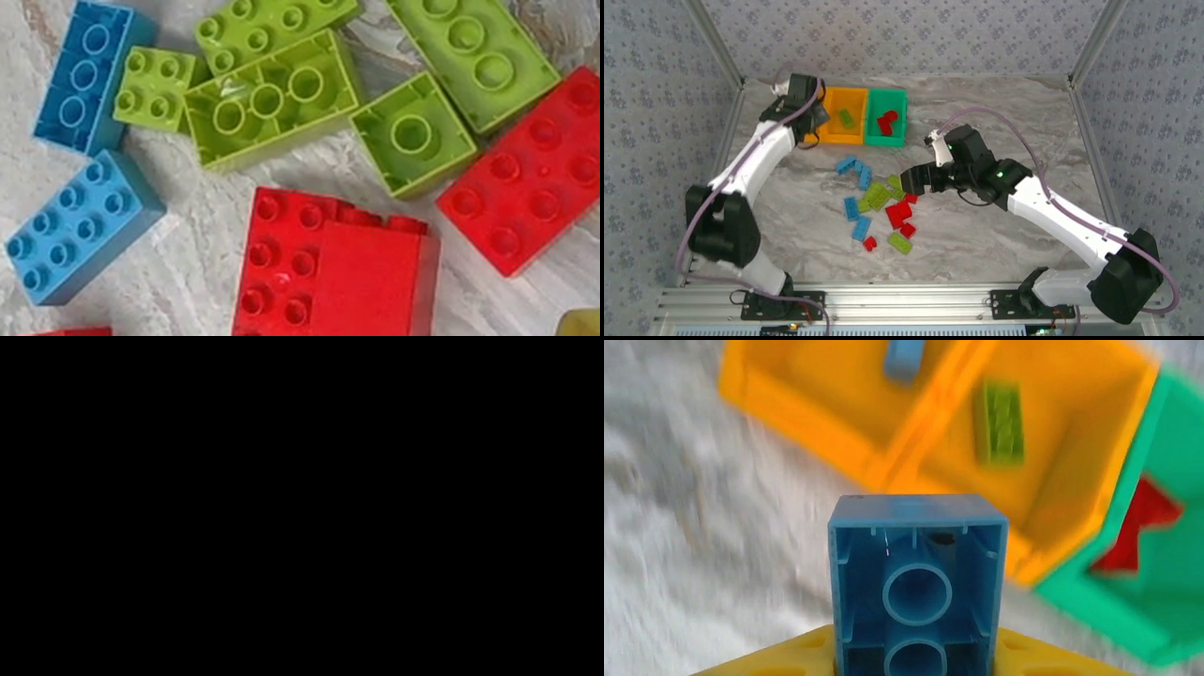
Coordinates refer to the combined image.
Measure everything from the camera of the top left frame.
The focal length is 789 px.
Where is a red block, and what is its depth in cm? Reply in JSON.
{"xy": [334, 288], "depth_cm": 25.0}
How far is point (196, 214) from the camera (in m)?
0.315
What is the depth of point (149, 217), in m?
0.317
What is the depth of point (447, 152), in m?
0.260
